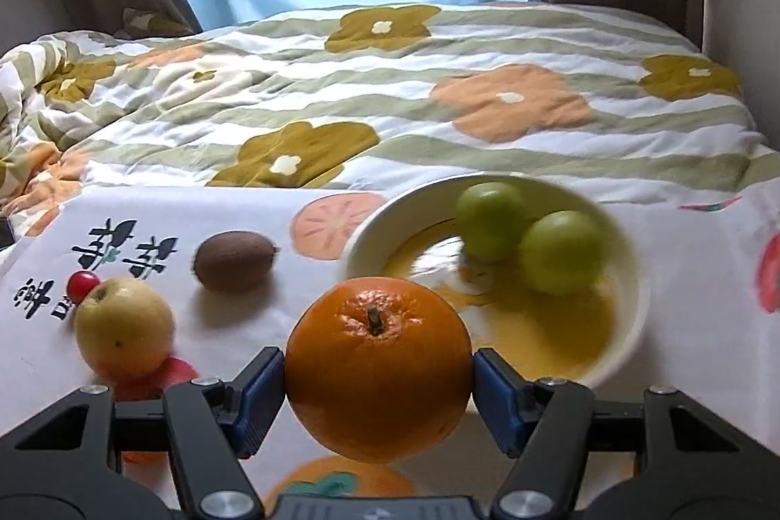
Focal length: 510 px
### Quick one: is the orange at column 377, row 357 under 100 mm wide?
yep

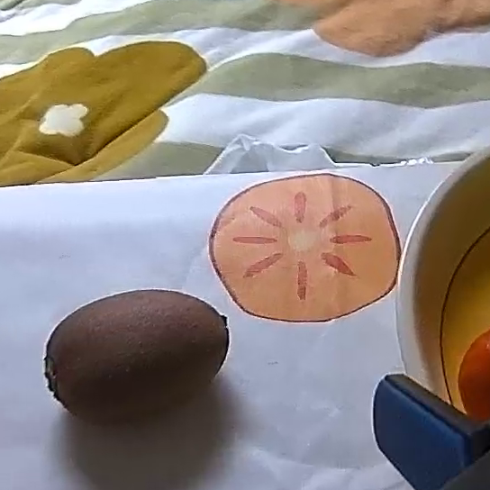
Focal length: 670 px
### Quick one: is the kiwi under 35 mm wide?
nope

